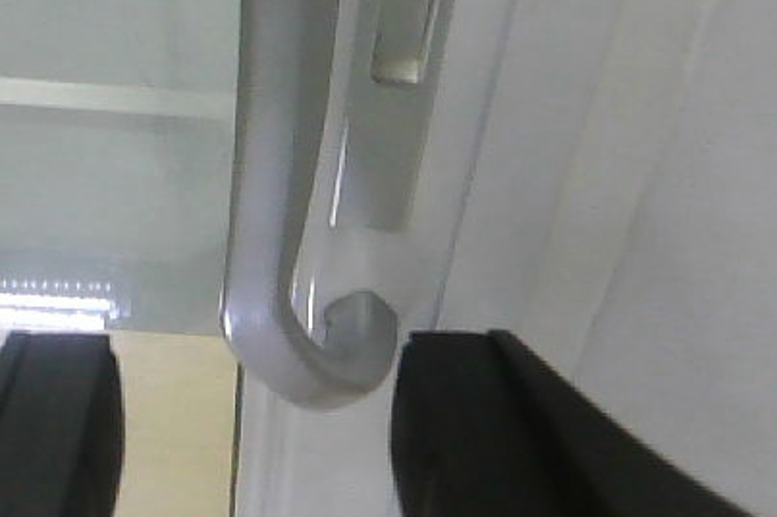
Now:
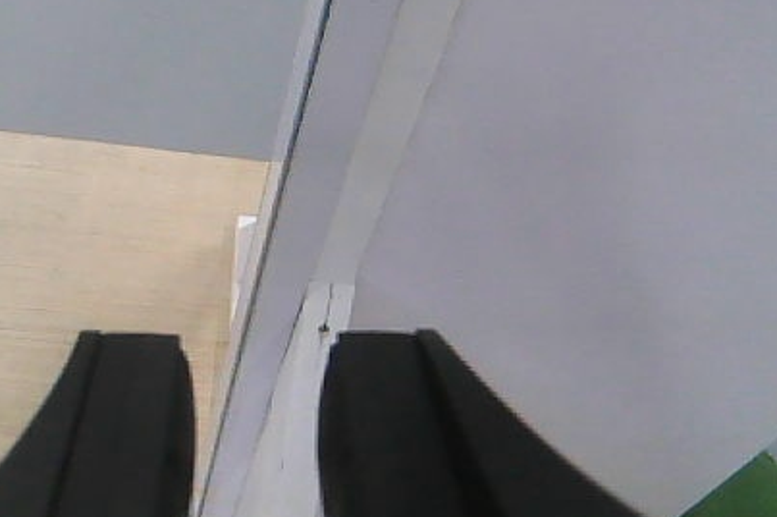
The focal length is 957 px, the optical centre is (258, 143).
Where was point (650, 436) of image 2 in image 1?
out of view
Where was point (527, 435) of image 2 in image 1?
on the gripper
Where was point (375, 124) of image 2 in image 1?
hidden
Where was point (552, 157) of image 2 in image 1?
out of view
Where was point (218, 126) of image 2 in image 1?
hidden
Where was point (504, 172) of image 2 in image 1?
[717, 433]
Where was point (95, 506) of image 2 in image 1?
on the gripper
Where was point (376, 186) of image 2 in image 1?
hidden
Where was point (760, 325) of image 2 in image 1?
out of view
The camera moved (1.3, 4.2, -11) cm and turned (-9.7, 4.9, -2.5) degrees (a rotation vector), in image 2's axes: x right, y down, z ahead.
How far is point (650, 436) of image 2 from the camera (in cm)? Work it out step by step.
Same point in image 1: out of view, so can't triangulate
Depth ≈ 78.3 cm
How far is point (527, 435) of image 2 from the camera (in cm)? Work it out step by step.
Same point in image 1: it moves with the camera, so can't triangulate
Depth ≈ 9.5 cm
